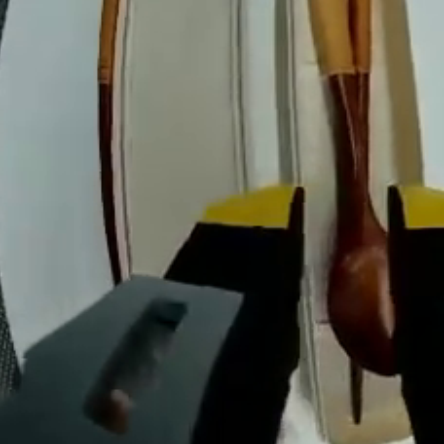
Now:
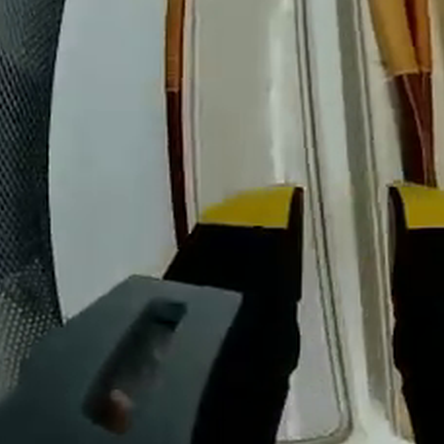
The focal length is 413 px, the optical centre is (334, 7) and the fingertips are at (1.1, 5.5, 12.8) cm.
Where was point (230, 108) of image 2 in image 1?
[162, 102]
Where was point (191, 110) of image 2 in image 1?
[122, 103]
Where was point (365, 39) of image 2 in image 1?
[301, 37]
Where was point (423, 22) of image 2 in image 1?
[364, 20]
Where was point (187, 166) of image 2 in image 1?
[116, 160]
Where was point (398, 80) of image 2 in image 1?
[332, 80]
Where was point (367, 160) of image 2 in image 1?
[294, 162]
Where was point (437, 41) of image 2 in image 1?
[377, 41]
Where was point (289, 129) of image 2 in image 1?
[220, 127]
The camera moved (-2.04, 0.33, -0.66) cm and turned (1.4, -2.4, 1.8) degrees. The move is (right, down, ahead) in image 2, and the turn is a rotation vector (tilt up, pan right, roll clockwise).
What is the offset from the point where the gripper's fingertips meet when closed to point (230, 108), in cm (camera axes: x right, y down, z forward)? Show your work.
Same point in image 1: (162, 102)
Lens distortion: too large to triangulate
Depth by eye ≈ 16.7 cm
Right of the camera ≈ -4.4 cm
Down from the camera ≈ 4.3 cm
Offset = (right, down, depth) - fingertips = (-4.4, 4.3, 16.7) - (1.1, 5.5, 12.8) = (-5.5, -1.2, 3.9) cm
Between the fingers? no
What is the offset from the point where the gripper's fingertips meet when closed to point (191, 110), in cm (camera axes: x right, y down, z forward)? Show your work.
Same point in image 1: (122, 103)
Lens distortion: too large to triangulate
Depth by eye ≈ 16.3 cm
Right of the camera ≈ -6.0 cm
Down from the camera ≈ 4.3 cm
Offset = (right, down, depth) - fingertips = (-6.0, 4.3, 16.3) - (1.1, 5.5, 12.8) = (-7.1, -1.2, 3.5) cm
Between the fingers? no
